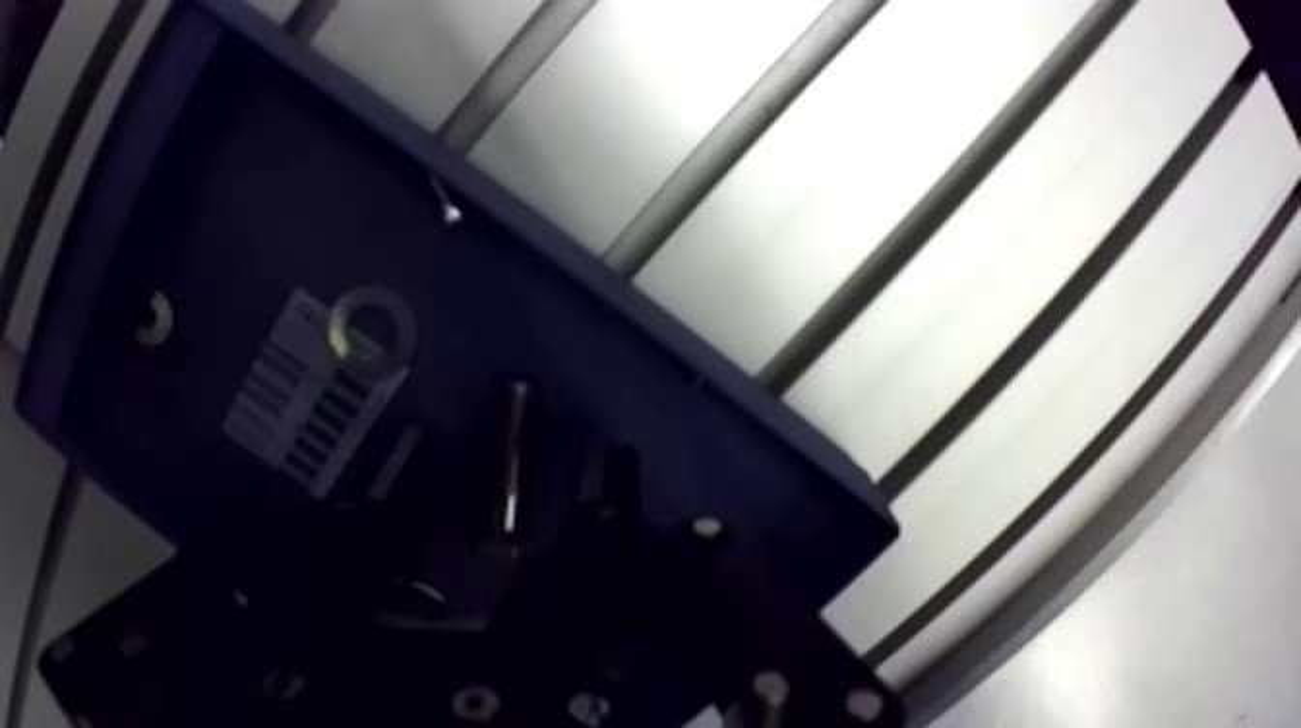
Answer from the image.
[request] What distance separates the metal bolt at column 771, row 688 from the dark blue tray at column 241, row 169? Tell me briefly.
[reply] About 16.1 cm.
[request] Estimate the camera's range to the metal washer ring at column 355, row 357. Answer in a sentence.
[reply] The metal washer ring at column 355, row 357 sits about 17.5 cm away.
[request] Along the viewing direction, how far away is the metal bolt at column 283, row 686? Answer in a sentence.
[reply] It's 8.1 cm away.
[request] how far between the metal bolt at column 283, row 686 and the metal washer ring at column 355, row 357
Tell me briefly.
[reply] 10.7 cm
